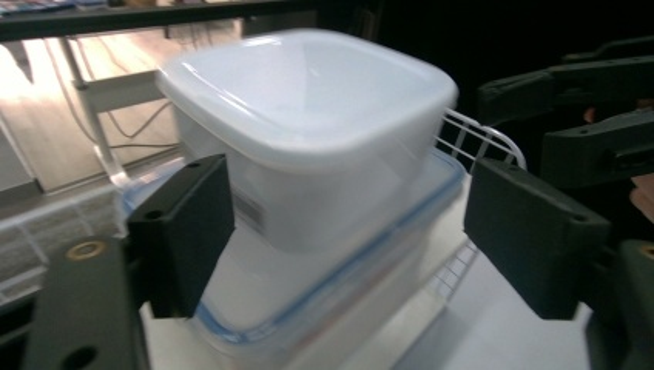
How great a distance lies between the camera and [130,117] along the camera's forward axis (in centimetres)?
185.3

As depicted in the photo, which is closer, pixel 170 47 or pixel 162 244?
pixel 162 244

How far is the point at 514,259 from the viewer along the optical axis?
9.3cm

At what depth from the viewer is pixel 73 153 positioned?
1567 millimetres

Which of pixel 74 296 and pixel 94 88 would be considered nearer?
pixel 74 296

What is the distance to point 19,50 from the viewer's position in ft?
7.188

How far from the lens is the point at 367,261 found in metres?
0.170

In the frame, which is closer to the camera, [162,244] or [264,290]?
[162,244]

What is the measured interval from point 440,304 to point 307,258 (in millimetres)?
338

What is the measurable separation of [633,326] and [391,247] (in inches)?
5.05

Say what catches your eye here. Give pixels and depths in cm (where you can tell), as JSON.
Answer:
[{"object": "flat blue-rimmed box", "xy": [340, 284], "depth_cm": 15.8}, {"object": "white tub", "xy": [309, 131]}]

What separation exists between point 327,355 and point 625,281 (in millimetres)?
158

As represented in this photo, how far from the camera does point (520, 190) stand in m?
0.091

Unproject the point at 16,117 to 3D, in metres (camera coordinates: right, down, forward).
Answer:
(-1.612, -0.350, 1.724)

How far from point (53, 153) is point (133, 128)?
368 mm

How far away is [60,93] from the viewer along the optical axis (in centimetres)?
196.5

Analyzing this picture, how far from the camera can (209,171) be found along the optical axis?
0.092m

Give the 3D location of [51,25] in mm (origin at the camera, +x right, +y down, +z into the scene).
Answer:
(-578, -336, 698)
